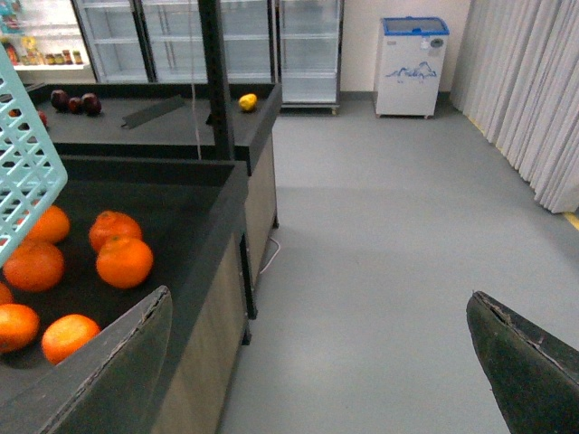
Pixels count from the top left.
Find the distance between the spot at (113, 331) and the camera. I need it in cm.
It's about 7.8cm away.

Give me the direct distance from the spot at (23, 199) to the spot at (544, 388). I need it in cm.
Around 45.6cm, point to point.

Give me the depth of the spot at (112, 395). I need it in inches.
The camera is 2.8in from the spot at (112, 395).

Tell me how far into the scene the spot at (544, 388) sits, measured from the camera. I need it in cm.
Its depth is about 7.3cm.

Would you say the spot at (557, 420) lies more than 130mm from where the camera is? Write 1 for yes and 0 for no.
0

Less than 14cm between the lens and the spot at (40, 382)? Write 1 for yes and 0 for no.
1

